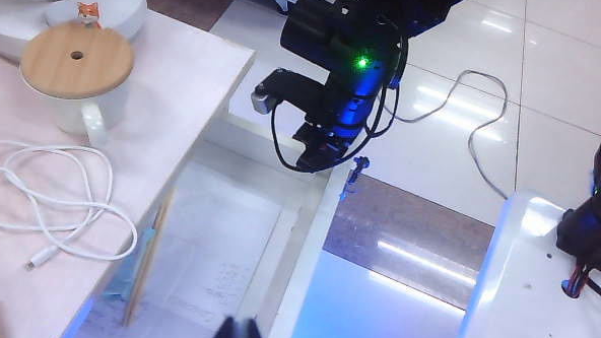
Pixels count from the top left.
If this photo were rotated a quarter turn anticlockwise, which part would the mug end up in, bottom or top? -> bottom
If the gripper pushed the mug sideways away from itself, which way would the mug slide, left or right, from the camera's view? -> left
